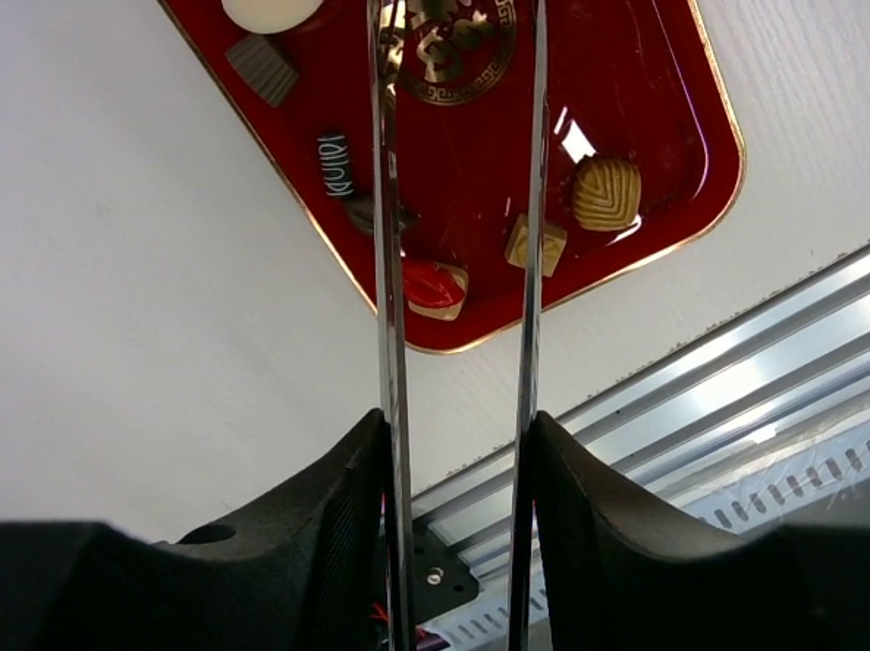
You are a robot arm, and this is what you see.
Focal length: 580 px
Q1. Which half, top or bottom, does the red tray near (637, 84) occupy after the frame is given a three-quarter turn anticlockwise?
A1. bottom

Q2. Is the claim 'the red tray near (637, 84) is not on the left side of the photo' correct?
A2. yes

